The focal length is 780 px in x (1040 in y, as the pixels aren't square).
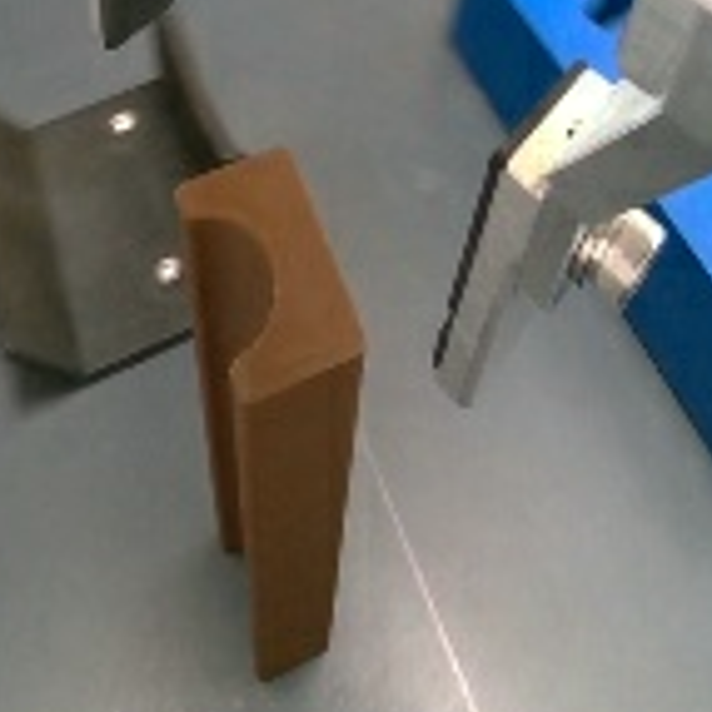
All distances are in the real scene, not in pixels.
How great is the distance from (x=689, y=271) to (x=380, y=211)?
0.430ft

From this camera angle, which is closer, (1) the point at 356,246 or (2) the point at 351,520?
(2) the point at 351,520

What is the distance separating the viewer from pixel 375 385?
337 mm

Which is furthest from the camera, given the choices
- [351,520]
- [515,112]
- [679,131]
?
[515,112]

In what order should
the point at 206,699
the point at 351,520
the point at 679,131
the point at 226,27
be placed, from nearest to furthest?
1. the point at 679,131
2. the point at 206,699
3. the point at 351,520
4. the point at 226,27

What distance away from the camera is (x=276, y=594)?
0.754 ft

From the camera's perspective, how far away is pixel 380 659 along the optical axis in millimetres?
289

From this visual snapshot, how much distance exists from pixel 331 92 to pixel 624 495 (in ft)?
0.667

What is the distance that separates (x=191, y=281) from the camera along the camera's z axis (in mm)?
189

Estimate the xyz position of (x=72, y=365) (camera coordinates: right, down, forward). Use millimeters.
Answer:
(-118, 3, 313)

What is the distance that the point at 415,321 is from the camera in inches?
13.85

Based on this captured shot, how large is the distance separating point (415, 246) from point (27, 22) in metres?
0.241

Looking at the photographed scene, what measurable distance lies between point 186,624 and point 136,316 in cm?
10.5

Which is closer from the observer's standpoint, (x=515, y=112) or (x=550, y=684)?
(x=550, y=684)

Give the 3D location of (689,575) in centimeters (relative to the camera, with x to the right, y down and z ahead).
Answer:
(12.3, 6.1, 31.4)

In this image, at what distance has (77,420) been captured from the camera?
0.316 metres

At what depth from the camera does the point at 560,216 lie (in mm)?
108

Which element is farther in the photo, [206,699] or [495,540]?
[495,540]

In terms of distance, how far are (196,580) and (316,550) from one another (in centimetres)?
9.1

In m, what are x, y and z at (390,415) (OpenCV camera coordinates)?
(0.014, 0.018, 0.331)

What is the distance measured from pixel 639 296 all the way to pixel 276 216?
219 millimetres

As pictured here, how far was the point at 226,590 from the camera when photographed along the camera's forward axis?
29.4 cm

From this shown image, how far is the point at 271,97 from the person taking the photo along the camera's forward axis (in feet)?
1.324
